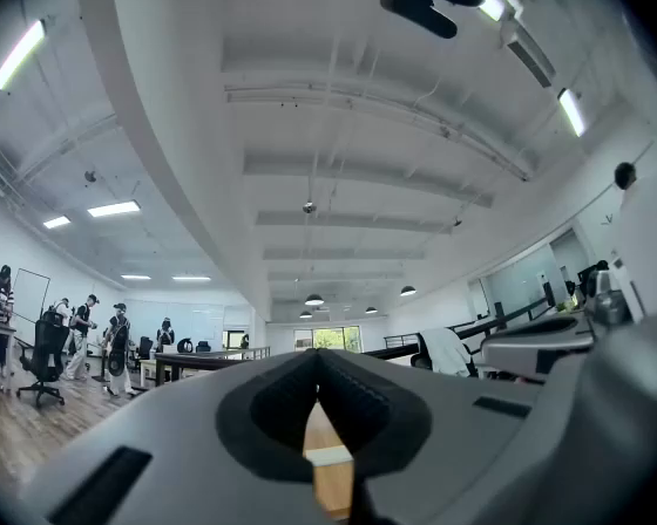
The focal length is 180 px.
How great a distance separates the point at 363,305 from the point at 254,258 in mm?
4660

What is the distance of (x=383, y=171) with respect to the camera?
111.75 inches

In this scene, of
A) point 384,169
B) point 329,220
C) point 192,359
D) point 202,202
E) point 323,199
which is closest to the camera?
point 192,359

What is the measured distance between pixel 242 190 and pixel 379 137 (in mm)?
2239

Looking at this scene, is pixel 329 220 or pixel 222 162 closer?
pixel 222 162

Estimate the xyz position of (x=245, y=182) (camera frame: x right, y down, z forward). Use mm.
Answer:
(-1394, -1384, 2666)

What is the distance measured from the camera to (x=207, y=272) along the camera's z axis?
455.6cm

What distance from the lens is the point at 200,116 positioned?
0.998 meters

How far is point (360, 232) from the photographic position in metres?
4.500

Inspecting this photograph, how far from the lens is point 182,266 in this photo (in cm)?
423.3

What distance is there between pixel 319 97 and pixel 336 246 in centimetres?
378.5

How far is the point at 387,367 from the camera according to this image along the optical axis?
3.16 inches

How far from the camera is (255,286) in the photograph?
13.179ft

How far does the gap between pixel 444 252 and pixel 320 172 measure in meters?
4.747

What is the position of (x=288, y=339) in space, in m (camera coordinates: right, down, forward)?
(-1.377, 2.696, 5.783)

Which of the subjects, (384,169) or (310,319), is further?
(310,319)

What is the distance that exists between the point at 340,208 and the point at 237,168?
7.070ft

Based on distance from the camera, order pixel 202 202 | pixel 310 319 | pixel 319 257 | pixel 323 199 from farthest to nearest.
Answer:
pixel 310 319, pixel 319 257, pixel 323 199, pixel 202 202

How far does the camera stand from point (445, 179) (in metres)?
3.013

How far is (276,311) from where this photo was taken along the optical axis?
20.245 feet

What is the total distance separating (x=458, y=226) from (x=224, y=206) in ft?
17.998

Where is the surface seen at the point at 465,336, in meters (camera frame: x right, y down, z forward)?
(1.109, 0.596, 1.197)

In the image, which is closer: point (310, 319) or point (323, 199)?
point (323, 199)
